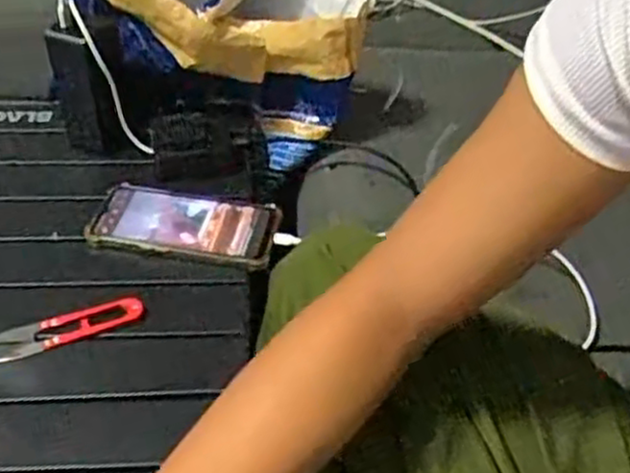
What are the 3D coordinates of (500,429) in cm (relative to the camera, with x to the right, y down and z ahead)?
(11.9, 12.3, 46.7)

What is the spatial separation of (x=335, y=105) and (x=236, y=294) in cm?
30.5

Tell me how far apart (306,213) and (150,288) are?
24.0cm

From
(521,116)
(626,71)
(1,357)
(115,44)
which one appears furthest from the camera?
(115,44)

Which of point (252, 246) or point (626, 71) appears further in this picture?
point (252, 246)

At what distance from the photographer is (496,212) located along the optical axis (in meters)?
0.334

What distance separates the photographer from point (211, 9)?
796 millimetres

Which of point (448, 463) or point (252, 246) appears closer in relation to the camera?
point (448, 463)

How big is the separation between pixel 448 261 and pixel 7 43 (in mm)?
1047

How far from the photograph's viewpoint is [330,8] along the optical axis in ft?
2.583

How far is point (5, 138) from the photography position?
77.2cm

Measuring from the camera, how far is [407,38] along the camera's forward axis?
1.086m

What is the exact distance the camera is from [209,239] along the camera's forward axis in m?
0.659

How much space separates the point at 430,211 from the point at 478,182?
0.034m

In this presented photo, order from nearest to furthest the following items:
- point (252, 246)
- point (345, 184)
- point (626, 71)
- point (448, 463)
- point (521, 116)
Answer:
point (626, 71)
point (521, 116)
point (448, 463)
point (252, 246)
point (345, 184)

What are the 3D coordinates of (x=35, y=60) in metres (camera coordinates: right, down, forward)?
(-0.453, -0.285, 1.180)

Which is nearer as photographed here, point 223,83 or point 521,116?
point 521,116

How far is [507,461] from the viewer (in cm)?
45.3

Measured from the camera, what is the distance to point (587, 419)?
48.5 cm

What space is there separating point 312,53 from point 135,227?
0.861 feet

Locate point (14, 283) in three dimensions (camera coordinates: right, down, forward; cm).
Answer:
(-25.7, 4.0, 62.4)

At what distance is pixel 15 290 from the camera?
61.5 cm

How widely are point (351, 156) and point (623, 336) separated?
426 mm
